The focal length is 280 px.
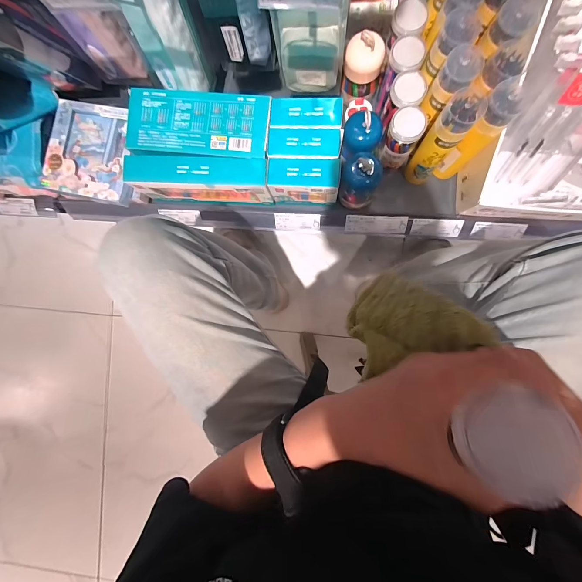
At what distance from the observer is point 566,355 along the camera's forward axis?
1.020 feet

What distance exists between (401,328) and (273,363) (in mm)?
199

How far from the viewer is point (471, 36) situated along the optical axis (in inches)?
14.43

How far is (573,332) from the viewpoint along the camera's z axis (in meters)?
0.306

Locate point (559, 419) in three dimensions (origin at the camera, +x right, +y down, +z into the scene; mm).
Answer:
(132, 63, 139)

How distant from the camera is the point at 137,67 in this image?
0.528m

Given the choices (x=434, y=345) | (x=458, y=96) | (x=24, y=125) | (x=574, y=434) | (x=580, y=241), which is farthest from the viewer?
(x=24, y=125)

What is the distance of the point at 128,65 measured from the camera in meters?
0.525

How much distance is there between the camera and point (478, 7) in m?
0.369

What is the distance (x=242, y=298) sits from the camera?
52.0cm

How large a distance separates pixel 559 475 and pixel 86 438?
121.4 centimetres

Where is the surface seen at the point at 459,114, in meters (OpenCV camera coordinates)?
(0.221, -0.232, 0.369)

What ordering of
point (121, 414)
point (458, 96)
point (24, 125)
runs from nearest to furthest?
1. point (458, 96)
2. point (24, 125)
3. point (121, 414)

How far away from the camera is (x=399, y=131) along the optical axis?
1.472 ft

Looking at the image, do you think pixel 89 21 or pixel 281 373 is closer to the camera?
pixel 281 373

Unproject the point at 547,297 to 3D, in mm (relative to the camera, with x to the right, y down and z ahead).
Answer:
(298, 7, 326)

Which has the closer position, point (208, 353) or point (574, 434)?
point (574, 434)

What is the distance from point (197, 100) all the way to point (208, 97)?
0.020 meters

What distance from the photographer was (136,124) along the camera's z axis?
512 mm

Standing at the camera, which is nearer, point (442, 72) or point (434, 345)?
point (434, 345)

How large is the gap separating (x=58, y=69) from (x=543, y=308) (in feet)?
2.725

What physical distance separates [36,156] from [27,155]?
0.019 metres

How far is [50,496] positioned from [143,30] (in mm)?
1291
